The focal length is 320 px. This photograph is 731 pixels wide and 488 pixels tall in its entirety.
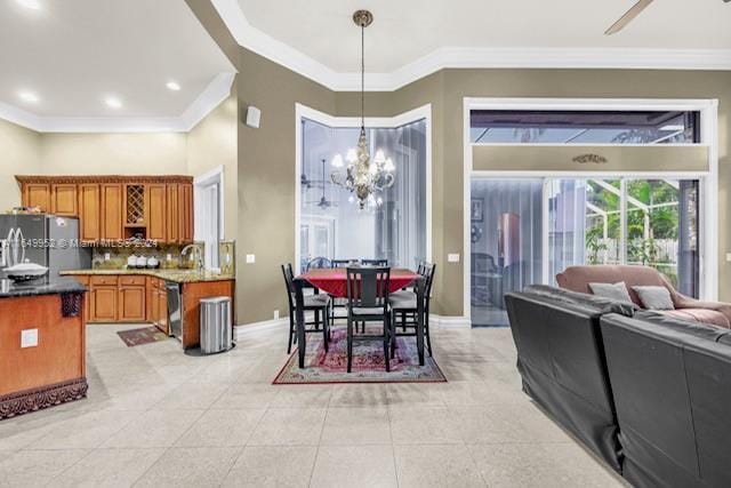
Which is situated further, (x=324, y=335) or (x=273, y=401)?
(x=324, y=335)

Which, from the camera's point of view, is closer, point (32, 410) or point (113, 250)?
point (32, 410)

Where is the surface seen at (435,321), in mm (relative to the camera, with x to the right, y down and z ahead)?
(1073, 1187, 4949)

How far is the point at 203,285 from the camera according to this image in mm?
4082

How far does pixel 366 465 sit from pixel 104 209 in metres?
5.97

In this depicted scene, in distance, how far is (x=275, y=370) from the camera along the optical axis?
131 inches

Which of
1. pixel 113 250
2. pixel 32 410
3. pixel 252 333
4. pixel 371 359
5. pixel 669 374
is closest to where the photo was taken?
pixel 669 374

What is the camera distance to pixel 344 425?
232 cm

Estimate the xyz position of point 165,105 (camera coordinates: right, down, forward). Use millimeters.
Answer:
(-3273, -2256, 5289)

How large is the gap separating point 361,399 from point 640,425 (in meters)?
1.83

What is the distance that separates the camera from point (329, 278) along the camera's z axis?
11.3 feet

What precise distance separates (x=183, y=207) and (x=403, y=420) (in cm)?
494

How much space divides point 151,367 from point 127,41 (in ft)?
11.9

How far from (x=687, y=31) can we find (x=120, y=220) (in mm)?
9056

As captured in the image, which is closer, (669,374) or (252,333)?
(669,374)

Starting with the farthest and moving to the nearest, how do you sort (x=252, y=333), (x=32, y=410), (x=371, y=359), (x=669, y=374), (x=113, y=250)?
(x=113, y=250), (x=252, y=333), (x=371, y=359), (x=32, y=410), (x=669, y=374)

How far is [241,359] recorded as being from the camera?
3.67 meters

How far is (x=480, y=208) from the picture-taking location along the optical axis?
16.8ft

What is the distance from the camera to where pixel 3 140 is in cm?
530

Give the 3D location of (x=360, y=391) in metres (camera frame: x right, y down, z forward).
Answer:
(-0.05, 1.30, 2.87)

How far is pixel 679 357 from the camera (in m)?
1.33

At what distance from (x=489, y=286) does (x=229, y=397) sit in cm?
404

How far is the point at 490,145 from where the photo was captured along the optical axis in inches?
195
